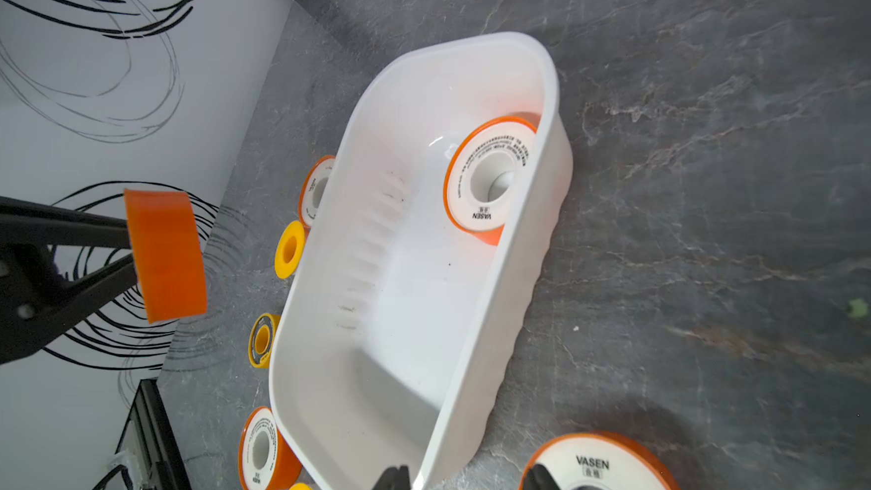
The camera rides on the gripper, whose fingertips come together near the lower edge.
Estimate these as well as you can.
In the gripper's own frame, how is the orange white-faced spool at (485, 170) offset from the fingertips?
0.012 meters right, 0.057 meters up, 0.162 meters forward

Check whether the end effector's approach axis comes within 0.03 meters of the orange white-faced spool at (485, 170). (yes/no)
no

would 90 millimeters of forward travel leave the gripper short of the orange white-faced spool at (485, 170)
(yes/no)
yes

